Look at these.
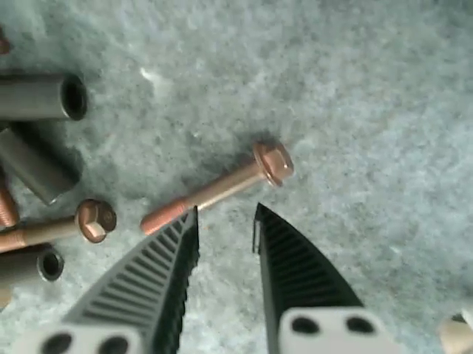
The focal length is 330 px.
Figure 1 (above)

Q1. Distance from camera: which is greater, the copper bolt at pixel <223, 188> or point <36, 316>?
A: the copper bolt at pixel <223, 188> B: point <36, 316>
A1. B

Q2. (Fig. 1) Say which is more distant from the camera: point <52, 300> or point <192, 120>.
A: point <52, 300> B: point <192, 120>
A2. A

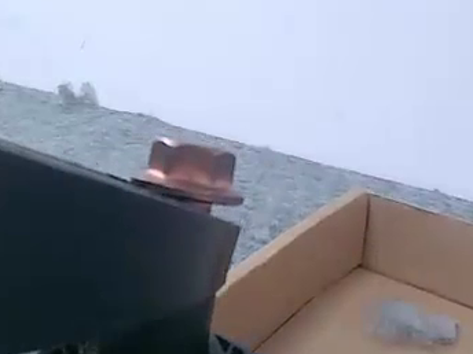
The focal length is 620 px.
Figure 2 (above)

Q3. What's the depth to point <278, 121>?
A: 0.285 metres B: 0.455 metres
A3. B

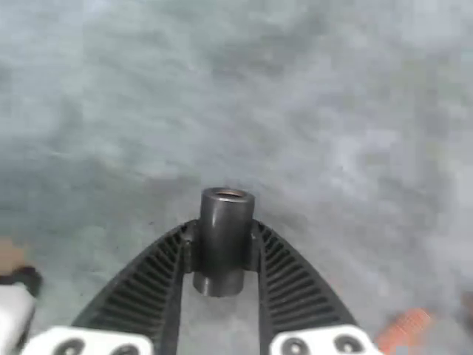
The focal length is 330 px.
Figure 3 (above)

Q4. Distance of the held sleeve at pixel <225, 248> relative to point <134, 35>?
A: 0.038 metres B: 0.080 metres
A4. B

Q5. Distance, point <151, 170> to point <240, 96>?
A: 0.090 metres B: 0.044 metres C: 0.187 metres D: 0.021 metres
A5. B

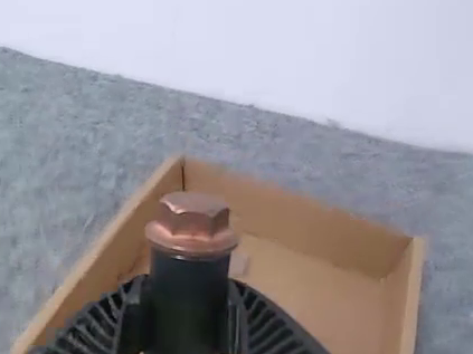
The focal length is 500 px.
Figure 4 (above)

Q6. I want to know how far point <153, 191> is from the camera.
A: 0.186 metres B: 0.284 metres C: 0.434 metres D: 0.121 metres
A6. B

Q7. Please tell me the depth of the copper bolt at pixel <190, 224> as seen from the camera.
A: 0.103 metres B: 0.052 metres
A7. A

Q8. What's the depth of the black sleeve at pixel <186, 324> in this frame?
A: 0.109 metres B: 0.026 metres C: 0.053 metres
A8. A

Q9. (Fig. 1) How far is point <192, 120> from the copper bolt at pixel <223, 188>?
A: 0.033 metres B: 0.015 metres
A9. A

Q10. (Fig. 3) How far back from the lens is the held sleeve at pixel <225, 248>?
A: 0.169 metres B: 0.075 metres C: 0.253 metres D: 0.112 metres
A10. D

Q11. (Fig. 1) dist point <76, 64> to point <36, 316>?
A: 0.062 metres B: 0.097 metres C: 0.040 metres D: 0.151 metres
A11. D

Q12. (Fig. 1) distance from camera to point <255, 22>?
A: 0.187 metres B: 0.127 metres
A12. B

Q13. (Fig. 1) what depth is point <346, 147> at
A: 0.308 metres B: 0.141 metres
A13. B

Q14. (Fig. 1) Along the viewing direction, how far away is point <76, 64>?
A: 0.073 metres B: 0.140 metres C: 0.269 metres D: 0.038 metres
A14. B

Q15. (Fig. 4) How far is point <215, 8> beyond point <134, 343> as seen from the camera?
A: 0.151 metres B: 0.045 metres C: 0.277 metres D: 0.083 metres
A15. C

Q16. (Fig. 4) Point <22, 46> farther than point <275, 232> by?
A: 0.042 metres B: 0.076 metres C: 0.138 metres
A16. C

